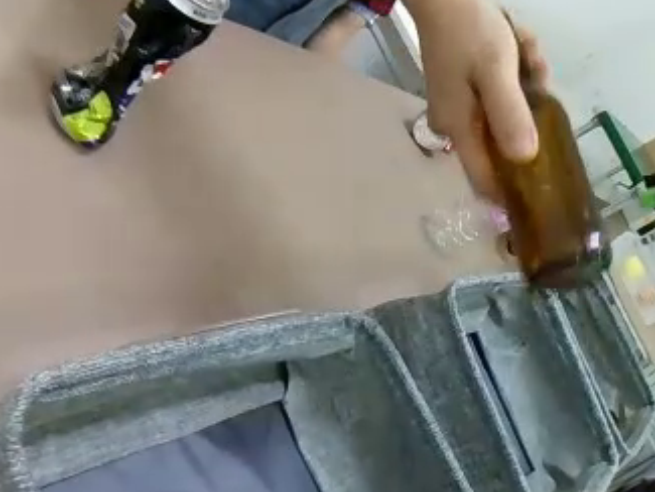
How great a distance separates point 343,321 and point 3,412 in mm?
245

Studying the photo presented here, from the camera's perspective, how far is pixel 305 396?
0.478m

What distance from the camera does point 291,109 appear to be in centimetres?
71.7

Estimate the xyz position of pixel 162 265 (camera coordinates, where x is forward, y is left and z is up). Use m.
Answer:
(0.468, 0.108, -0.011)

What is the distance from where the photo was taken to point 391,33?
3.944ft

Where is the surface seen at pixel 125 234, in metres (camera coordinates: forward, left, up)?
(0.455, 0.129, 0.009)

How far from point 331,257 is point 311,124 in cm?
16.9

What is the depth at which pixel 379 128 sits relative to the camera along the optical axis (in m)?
0.876

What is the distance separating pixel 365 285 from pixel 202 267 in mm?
200

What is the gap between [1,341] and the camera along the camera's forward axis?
345mm

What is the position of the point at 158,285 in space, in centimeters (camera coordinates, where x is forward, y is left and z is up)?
(45.6, 10.8, -2.3)

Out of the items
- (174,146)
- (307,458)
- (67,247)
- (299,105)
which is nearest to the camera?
(67,247)

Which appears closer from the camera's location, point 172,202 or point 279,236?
point 172,202

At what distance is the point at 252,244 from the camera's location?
557 mm

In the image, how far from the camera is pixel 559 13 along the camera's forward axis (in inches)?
116.35

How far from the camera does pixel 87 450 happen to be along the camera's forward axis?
0.341 metres

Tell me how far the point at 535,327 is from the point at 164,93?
17.52 inches

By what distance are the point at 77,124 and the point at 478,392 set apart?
32.1 centimetres

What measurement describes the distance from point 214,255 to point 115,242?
0.288 feet

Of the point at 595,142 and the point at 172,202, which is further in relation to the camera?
the point at 595,142

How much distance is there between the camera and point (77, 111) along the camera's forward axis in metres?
0.446

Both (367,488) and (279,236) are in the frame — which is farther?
(279,236)

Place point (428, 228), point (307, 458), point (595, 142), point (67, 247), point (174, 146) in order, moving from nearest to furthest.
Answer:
point (67, 247)
point (307, 458)
point (174, 146)
point (428, 228)
point (595, 142)
